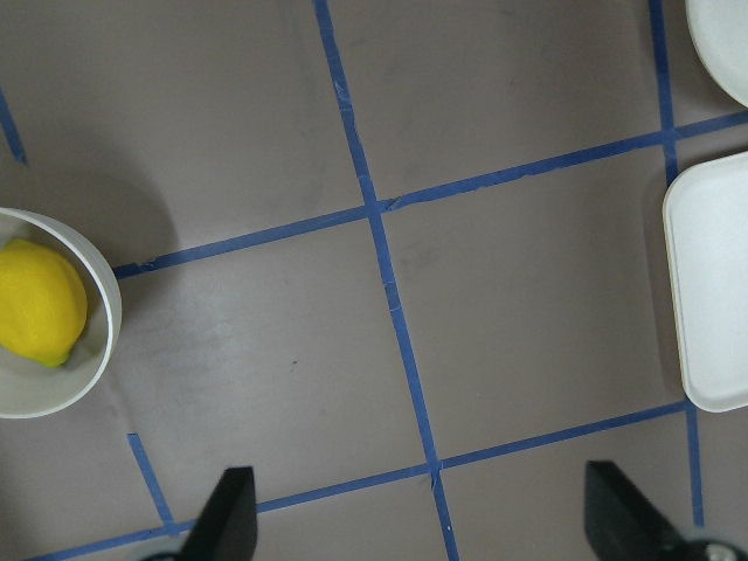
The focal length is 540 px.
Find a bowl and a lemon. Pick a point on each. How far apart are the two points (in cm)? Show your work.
Bowl: pixel (35, 390), depth ≈ 40.2 cm
Lemon: pixel (42, 292), depth ≈ 37.3 cm
Gap across the image ≈ 7.8 cm
Depth gap = 40.2 − 37.3 = 2.9 cm
Distance = √(gap across the image² + depth gap²) = √(7.8² + 2.9²) = 8.3 cm
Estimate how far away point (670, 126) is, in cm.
41.9
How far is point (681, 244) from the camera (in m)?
0.44
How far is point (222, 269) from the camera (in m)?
0.43
